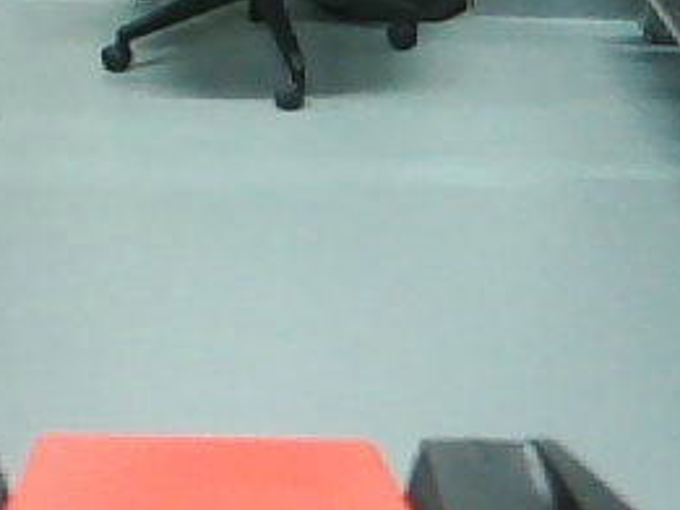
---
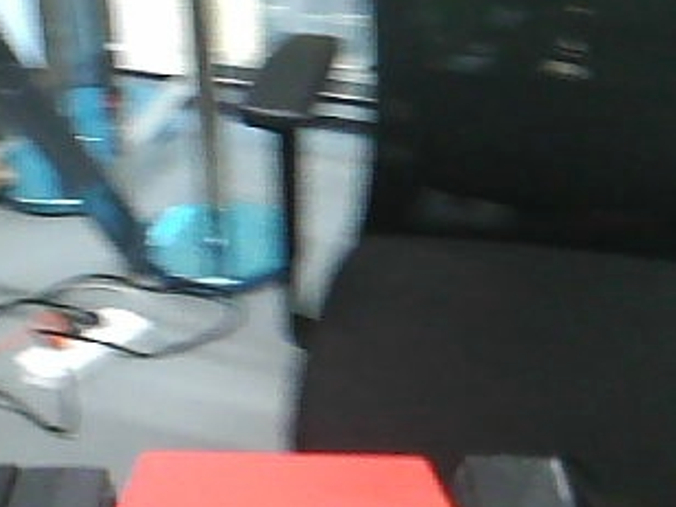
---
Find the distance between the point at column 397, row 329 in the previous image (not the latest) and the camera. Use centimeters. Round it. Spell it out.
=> one hundred eighty-four centimetres
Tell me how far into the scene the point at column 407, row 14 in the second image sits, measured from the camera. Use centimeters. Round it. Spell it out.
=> one hundred twenty-five centimetres
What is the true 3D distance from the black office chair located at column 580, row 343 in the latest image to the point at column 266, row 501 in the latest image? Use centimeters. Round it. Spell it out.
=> one hundred six centimetres
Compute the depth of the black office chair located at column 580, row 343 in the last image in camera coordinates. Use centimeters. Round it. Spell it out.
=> one hundred twelve centimetres
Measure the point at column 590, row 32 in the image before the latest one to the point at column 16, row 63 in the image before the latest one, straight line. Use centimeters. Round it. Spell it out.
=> one hundred nineteen centimetres
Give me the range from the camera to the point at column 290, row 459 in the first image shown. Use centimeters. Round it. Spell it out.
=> eleven centimetres
